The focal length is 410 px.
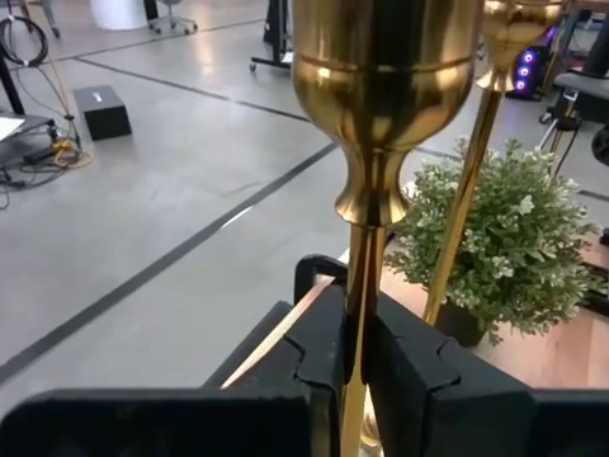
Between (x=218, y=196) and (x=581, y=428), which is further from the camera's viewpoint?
(x=218, y=196)

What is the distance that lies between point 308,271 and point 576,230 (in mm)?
297

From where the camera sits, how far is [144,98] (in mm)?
3515

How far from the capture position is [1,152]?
246.2cm

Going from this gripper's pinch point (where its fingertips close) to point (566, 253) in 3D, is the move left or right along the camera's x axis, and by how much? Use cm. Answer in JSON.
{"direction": "right", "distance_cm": 20.3}

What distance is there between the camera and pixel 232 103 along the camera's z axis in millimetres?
3453

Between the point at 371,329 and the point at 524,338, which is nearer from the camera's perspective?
the point at 371,329

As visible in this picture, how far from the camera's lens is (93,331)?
1.527 m

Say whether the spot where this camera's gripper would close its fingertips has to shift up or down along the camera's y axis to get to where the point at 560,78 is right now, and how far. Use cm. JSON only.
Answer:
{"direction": "up", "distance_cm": 34.3}

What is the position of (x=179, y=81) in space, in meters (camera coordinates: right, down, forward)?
(-1.121, -1.318, 3.726)

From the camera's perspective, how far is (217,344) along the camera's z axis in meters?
1.487

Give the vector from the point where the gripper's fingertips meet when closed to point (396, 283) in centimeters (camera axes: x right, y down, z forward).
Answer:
(10.6, 5.2, 42.1)

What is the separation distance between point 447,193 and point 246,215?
72.42 inches

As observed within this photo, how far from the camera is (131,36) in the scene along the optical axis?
15.614ft

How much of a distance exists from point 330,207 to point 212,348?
3.398ft

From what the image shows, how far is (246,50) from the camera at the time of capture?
4.571 m

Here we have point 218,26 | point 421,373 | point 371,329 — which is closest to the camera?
point 421,373

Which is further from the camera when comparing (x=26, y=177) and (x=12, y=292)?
(x=26, y=177)

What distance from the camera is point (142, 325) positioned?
1556 millimetres

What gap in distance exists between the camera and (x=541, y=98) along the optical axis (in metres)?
3.524

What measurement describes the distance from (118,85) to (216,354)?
314.9 centimetres

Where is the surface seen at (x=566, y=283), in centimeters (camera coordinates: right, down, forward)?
(21.7, 4.6, 33.1)

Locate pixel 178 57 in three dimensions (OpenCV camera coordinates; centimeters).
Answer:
(-130.4, -176.7, 428.7)

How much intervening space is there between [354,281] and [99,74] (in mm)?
4402

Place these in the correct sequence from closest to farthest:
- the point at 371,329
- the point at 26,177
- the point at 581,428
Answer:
the point at 581,428 < the point at 371,329 < the point at 26,177

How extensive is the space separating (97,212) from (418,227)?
2135 millimetres

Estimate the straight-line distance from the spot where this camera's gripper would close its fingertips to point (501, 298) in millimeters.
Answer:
285
